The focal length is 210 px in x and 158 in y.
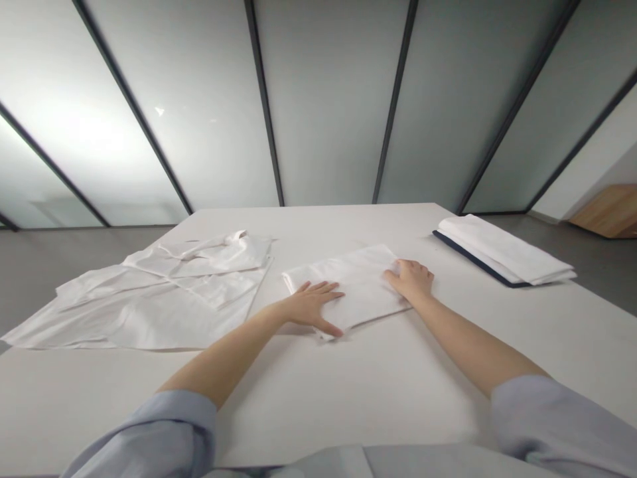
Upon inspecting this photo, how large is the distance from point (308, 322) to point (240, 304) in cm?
18.4

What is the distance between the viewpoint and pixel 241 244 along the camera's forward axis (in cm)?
62.4

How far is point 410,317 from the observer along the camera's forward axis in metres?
0.42

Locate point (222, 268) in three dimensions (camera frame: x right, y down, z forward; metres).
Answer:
(-0.263, 0.108, 0.562)

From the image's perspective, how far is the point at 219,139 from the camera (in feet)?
5.95

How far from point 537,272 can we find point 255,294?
0.69m

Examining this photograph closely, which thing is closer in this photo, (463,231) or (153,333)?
(153,333)

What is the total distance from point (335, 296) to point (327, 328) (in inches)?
4.03

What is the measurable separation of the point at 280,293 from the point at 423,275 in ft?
1.12

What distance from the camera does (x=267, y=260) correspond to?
0.61 meters

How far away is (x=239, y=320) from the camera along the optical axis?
0.43 metres

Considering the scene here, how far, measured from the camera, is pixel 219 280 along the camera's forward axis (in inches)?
20.89

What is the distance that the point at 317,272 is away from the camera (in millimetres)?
530

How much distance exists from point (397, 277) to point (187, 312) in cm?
47.5

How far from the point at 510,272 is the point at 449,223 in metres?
0.23

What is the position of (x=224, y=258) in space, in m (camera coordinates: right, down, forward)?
(-0.264, 0.073, 0.579)

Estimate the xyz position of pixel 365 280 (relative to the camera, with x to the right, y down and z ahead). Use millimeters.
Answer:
(115, 135, 506)

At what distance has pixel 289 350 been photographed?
362mm

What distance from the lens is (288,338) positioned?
1.265ft
